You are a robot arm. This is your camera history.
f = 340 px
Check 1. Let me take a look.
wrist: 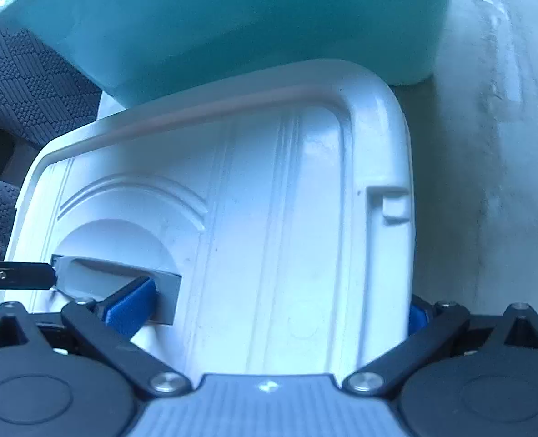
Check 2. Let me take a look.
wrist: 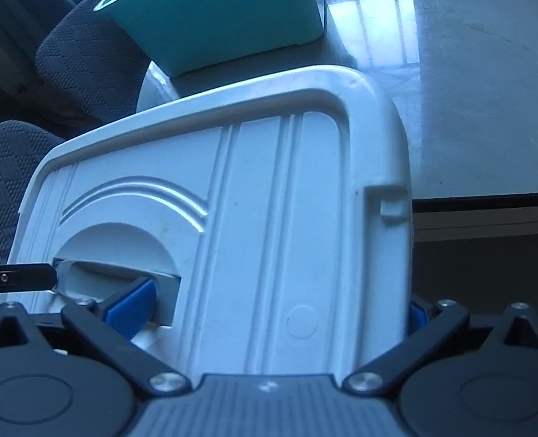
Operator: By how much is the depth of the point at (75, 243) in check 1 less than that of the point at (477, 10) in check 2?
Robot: 6.4 in
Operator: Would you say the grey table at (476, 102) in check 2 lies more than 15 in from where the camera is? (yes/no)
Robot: no
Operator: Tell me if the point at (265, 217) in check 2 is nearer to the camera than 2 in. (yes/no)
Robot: no
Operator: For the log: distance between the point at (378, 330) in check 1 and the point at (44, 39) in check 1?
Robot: 10.1 in
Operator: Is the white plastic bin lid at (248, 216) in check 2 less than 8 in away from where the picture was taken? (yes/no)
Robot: yes
